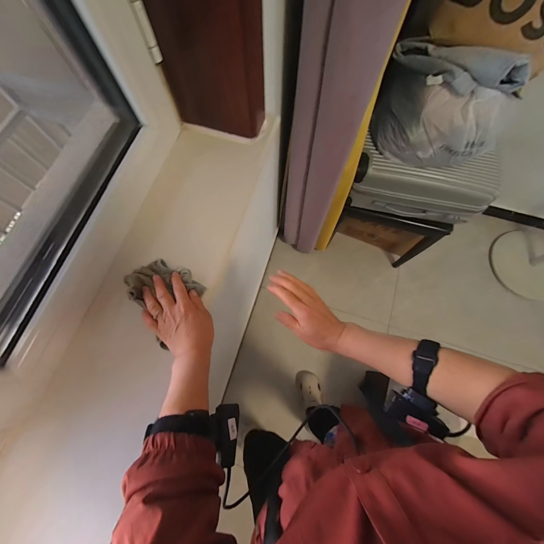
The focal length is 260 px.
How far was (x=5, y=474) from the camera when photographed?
0.35 m

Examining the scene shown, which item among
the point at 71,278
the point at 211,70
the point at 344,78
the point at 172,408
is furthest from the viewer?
the point at 344,78

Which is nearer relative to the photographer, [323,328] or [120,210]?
[323,328]

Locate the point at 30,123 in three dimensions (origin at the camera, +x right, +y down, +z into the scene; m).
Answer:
(-0.935, -0.573, 0.988)

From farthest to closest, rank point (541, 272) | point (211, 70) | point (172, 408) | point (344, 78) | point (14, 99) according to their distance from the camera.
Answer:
point (541, 272) → point (14, 99) → point (344, 78) → point (211, 70) → point (172, 408)

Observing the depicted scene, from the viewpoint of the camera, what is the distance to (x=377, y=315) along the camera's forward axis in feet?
3.98

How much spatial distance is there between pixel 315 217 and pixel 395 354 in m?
0.78

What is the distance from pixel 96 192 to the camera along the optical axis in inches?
16.05

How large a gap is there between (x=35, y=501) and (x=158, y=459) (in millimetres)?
333

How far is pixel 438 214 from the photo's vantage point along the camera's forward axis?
833mm

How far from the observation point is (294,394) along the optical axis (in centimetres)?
110.7

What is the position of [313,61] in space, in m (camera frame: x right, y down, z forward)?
(0.083, -0.421, 0.524)

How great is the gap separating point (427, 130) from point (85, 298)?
85.4cm

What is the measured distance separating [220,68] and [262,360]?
3.436 feet

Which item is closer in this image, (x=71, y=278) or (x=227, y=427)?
(x=227, y=427)

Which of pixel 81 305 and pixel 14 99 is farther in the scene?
pixel 14 99

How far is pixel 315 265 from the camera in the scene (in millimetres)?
1280

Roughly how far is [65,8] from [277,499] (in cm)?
68.7

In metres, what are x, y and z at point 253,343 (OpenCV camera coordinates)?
(-0.086, 0.333, 1.189)

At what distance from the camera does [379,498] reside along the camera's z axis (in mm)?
197

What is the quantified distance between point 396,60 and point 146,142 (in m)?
0.69

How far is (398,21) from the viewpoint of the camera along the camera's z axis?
44.4 centimetres

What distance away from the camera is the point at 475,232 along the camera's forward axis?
116.6 centimetres
